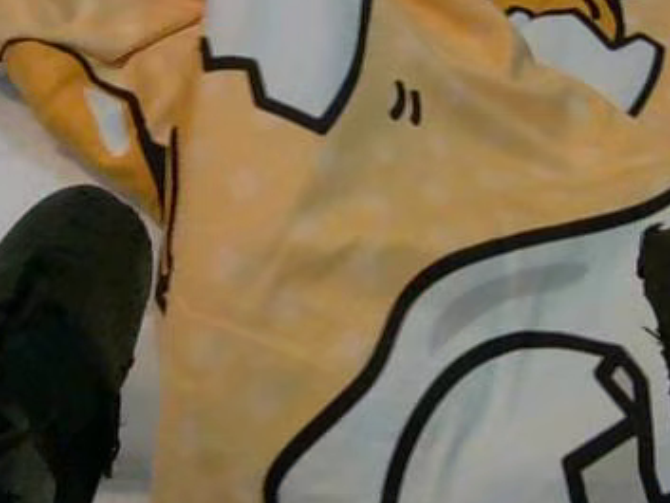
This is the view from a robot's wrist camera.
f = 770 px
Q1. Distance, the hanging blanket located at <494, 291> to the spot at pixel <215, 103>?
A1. 12.3 cm

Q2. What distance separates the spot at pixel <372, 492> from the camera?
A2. 25.0 cm

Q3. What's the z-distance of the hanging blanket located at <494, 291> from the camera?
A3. 27.4 cm

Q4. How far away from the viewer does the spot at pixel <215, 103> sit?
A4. 28.3 cm

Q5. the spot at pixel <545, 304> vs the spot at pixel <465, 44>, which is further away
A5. The spot at pixel <465, 44>

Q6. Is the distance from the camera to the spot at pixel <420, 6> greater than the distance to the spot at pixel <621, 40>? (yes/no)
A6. No

